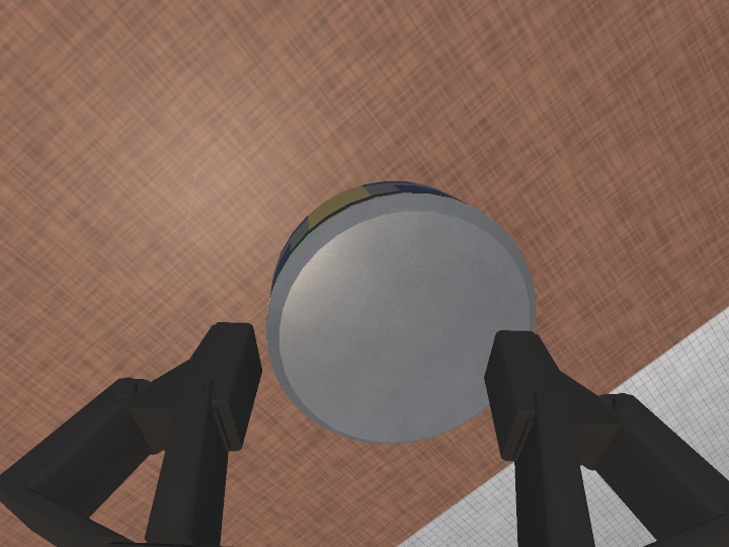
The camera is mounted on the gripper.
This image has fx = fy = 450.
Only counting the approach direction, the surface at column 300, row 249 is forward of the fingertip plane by 2 cm.
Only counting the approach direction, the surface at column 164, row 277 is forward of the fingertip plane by 4 cm.
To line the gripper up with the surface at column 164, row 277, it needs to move 7 cm left.
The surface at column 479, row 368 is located 4 cm from the end effector's fingertips.
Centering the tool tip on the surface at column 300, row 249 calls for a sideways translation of 2 cm left.
